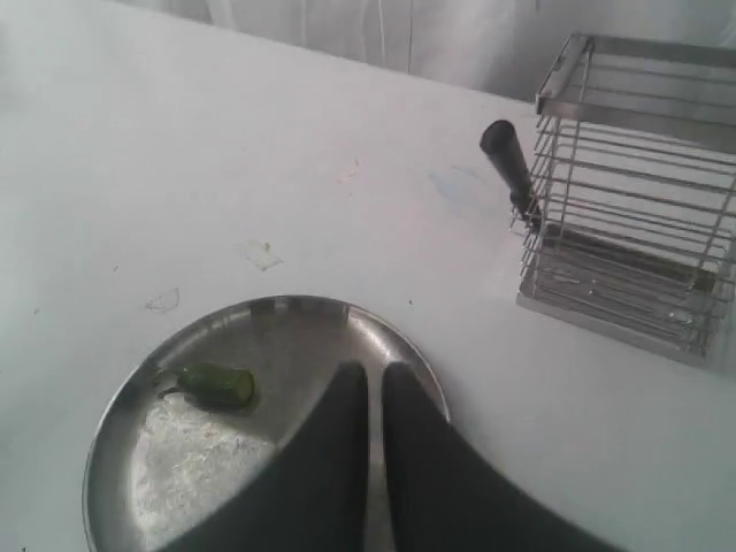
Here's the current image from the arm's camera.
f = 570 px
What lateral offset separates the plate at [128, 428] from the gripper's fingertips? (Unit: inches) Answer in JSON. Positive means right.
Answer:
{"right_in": -7.0}
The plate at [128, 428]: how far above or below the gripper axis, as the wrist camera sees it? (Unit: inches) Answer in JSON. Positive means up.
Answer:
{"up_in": -8.0}
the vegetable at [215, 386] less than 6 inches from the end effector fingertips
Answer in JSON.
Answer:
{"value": false}
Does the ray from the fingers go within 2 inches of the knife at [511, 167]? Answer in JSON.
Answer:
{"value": false}
